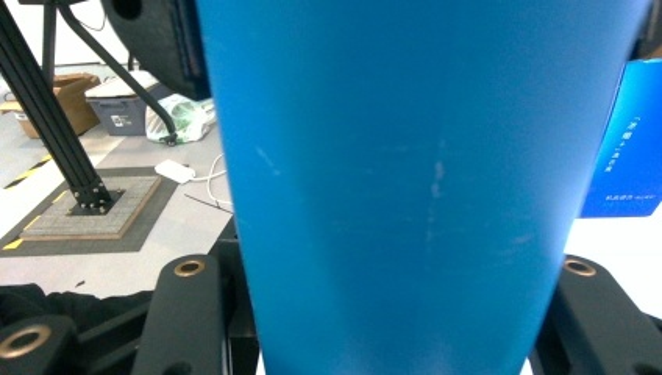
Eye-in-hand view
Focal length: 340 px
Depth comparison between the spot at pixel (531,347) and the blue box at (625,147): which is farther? blue box at (625,147)
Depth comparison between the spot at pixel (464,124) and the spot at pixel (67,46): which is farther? spot at pixel (67,46)
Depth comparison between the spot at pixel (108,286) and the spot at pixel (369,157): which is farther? spot at pixel (108,286)
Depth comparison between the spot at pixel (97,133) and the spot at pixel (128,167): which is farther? spot at pixel (97,133)
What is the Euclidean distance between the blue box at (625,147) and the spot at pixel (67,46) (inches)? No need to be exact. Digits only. 170
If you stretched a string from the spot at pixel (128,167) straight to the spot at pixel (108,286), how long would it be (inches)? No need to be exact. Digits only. 36
